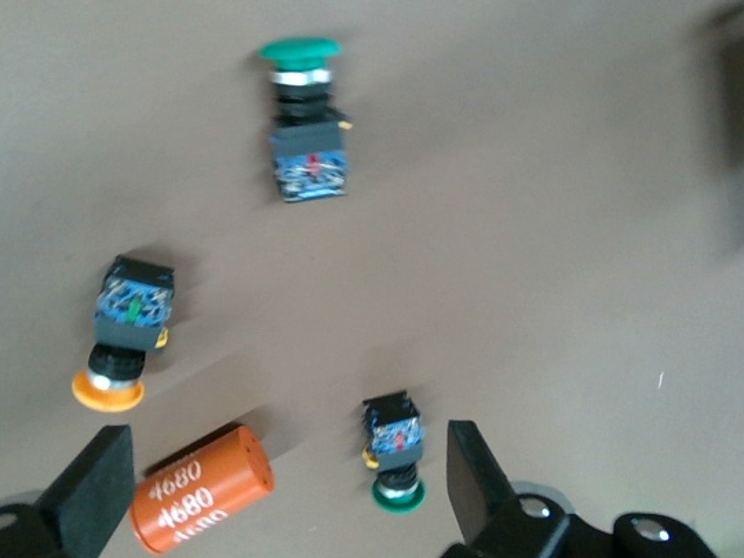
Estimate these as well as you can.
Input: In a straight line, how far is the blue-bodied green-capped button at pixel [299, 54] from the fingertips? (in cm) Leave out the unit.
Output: 16.8
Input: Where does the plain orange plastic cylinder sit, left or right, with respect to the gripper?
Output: left
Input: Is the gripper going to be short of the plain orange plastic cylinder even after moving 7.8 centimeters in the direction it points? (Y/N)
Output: Y
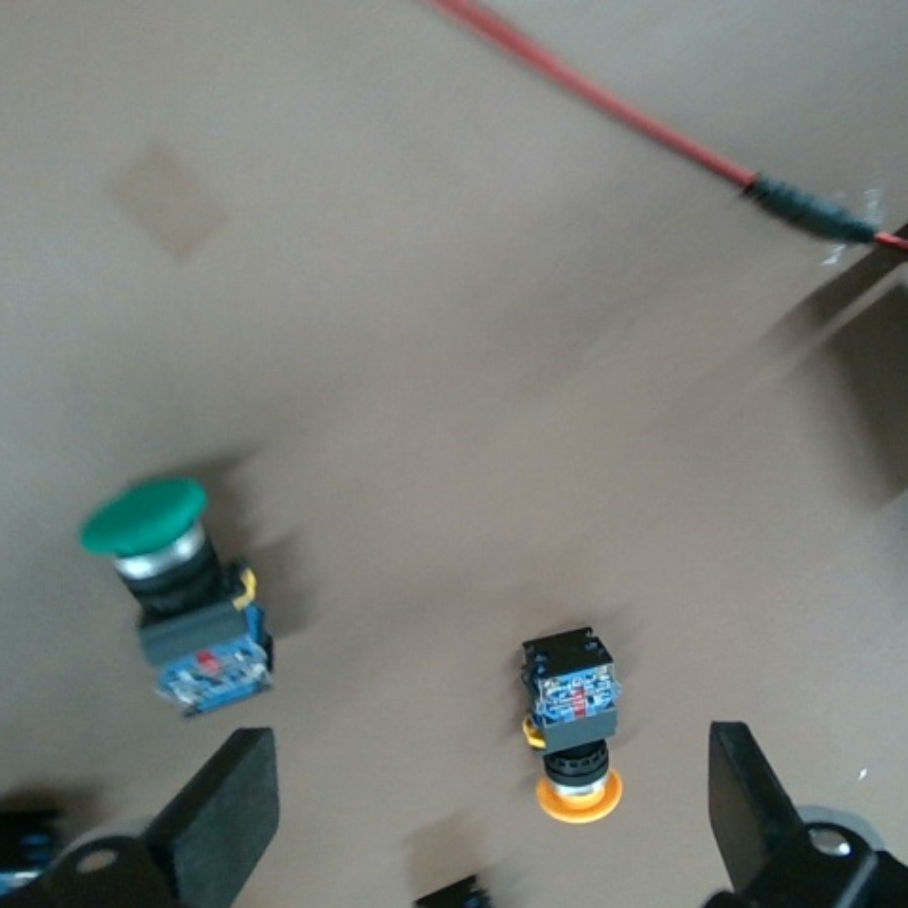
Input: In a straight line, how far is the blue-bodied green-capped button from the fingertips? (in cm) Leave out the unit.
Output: 14.4
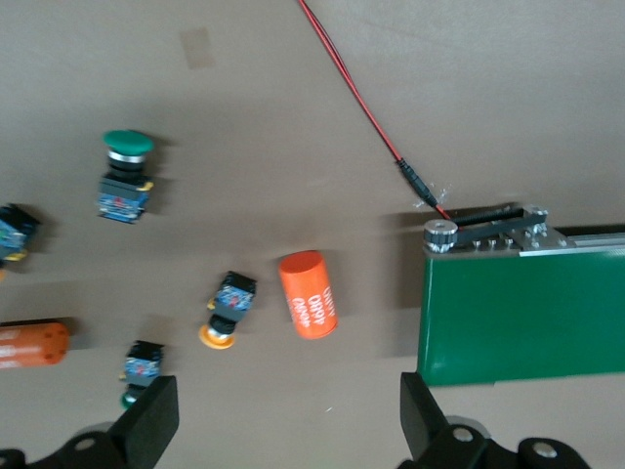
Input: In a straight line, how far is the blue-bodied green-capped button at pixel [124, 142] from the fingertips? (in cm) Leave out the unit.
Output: 26.3
